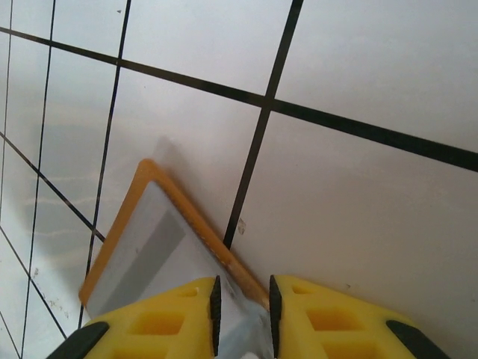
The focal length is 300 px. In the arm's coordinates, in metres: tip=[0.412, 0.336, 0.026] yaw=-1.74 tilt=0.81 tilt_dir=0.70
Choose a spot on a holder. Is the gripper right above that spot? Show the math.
Holder: pixel (187, 217)
Going straight down, the gripper lands at: (265, 282)
Gap right in the picture ≈ -0.038 m
Gap up in the picture ≈ 0.021 m
Picture right, in the arm's axes = (cos(yaw), sin(yaw)) = (cos(-1.74), sin(-1.74)) = (-0.168, -0.986)
Picture up, in the arm's axes = (-sin(yaw), cos(yaw)) = (0.986, -0.168)
Move = gap right · picture right + gap up · picture up = -0.038 · (-0.168, -0.986) + 0.021 · (0.986, -0.168) = (0.027, 0.034) m
Target = tip + move = (0.412, 0.336) + (0.027, 0.034) = (0.439, 0.370) m
Distance to move = √(0.027² + 0.034²) = 0.043 m
Lined up (within 0.02 m)? 0.043 ≥ 0.02, so no
